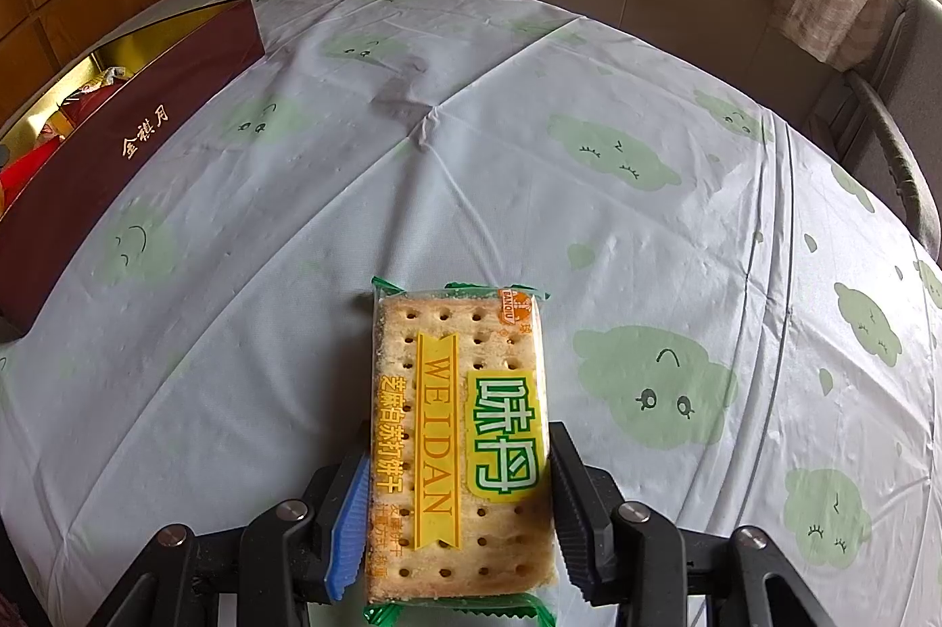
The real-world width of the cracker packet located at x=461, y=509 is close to 4.5 cm.
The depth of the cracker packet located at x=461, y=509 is 9.5 cm.
